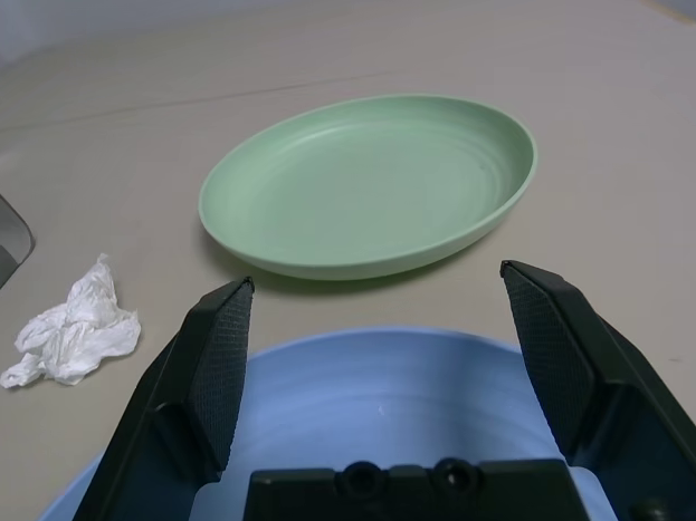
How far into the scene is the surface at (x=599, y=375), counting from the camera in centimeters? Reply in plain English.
Roughly 7.7 cm from the viewpoint.

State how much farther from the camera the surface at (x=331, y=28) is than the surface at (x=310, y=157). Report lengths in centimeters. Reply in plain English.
The surface at (x=331, y=28) is 26.9 cm farther back.

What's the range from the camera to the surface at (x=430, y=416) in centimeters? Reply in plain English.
Depth: 14.4 cm.

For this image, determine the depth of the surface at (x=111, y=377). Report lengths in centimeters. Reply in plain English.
17.6 cm or so.

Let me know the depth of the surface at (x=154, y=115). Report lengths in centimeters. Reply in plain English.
The depth is 42.0 cm.

